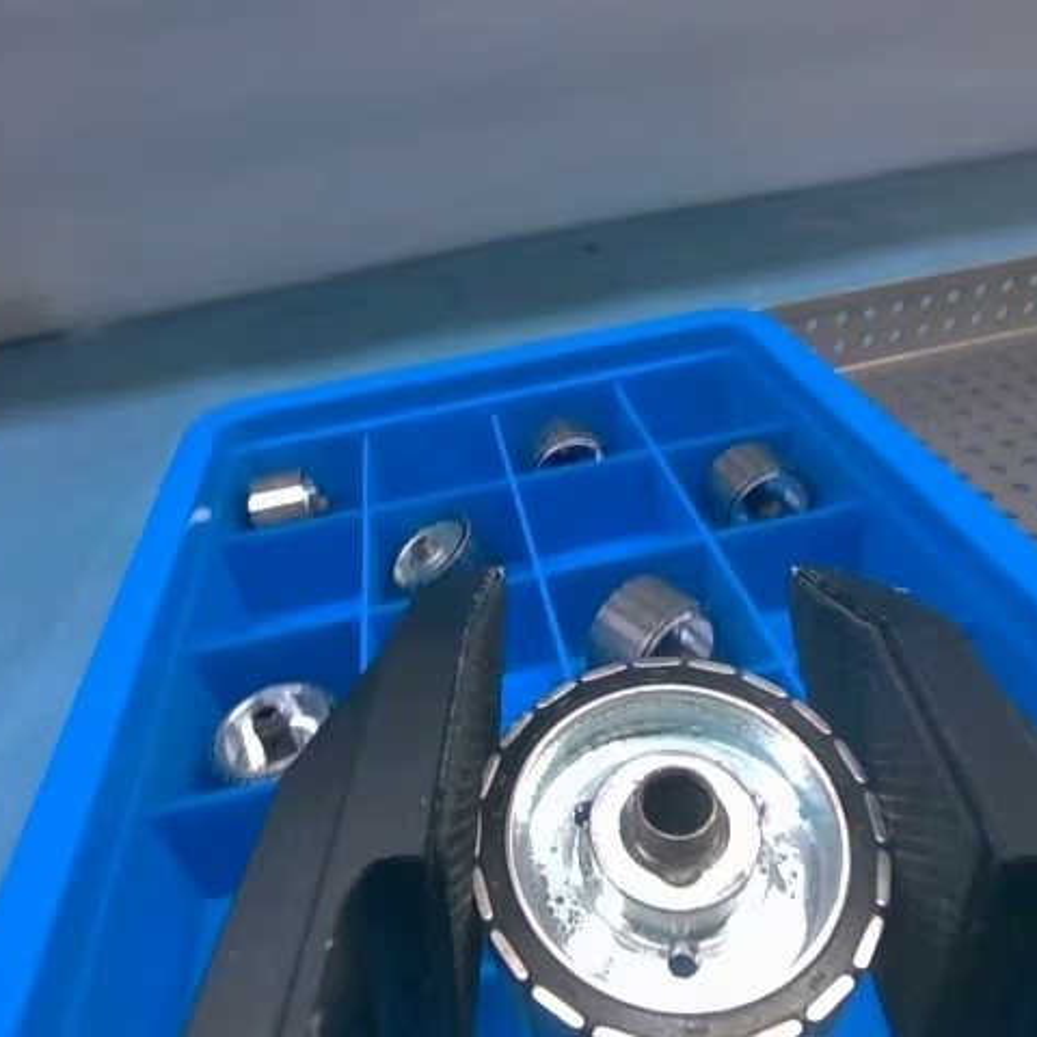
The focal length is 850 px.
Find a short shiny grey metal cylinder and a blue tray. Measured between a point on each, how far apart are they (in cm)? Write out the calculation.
Short shiny grey metal cylinder: at (647, 621), depth ≈ 23.7 cm
Blue tray: at (109, 912), depth ≈ 16.4 cm
Difference across the image ≈ 12.4 cm
Depth difference = 23.7 − 16.4 = 7.3 cm
Distance = √(difference across the image² + depth difference²) = √(12.4² + 7.3²) = 14.4 cm
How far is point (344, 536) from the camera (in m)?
0.293
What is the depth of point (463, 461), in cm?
34.1
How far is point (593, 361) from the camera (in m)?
0.343
